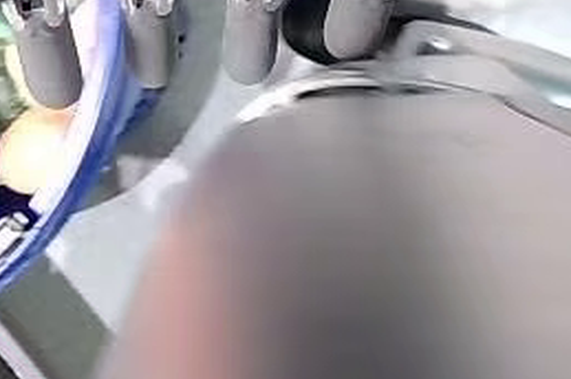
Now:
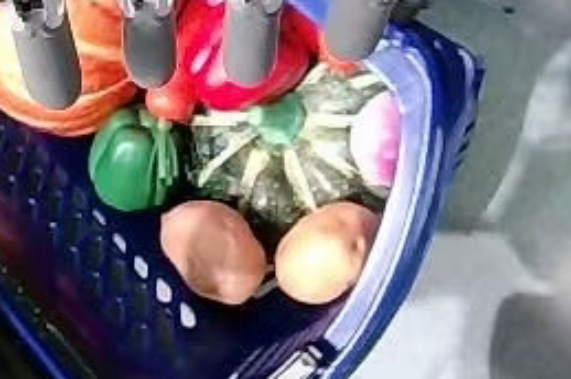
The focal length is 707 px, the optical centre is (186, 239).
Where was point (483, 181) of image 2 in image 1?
[198, 87]
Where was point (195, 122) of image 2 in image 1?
out of view
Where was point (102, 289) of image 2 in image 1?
out of view
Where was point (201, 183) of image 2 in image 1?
out of view
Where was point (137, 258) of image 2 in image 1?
out of view
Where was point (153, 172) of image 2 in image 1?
out of view
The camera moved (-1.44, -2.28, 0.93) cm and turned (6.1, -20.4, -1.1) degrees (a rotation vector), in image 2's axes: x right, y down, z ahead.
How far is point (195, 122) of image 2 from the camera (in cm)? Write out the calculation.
Match in image 1: out of view, so can't triangulate
Depth by eye ≈ 60.5 cm
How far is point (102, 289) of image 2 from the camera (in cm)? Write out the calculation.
Match in image 1: out of view, so can't triangulate
Depth by eye ≈ 56.1 cm
